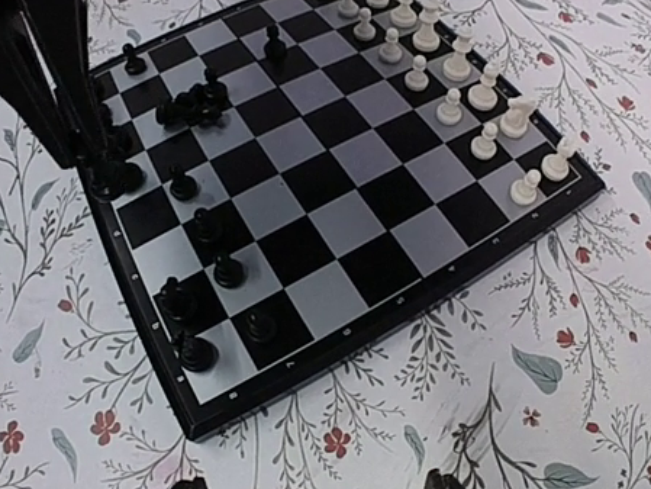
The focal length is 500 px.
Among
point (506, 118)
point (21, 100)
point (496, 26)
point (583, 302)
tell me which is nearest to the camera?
point (21, 100)

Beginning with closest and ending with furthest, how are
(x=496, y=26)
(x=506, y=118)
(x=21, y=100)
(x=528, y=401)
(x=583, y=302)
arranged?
1. (x=21, y=100)
2. (x=528, y=401)
3. (x=583, y=302)
4. (x=506, y=118)
5. (x=496, y=26)

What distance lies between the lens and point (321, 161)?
11.25 inches

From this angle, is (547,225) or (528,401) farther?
(547,225)

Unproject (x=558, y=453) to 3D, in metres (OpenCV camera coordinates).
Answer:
(0.123, 0.108, 0.223)

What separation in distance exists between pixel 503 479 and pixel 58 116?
259mm

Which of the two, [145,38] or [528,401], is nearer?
[528,401]

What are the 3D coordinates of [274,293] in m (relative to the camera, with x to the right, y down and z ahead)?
(-0.026, 0.025, 0.250)

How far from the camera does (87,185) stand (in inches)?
11.15

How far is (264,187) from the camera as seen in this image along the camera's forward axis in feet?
0.913

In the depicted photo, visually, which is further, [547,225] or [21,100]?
[547,225]

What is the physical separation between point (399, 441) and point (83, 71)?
21.5cm

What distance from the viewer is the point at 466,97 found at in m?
0.309

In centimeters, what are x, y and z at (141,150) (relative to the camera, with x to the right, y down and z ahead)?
(-11.6, -6.0, 29.3)

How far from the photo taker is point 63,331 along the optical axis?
0.845 ft

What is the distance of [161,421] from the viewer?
236mm

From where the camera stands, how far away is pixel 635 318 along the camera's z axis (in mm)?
255

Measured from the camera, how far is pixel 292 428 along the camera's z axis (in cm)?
23.5

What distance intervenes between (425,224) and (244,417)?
139 millimetres

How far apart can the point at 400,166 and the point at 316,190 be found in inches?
2.03

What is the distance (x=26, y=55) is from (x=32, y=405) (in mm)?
194

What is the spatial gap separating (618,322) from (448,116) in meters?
0.162

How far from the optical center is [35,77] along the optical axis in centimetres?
15.0
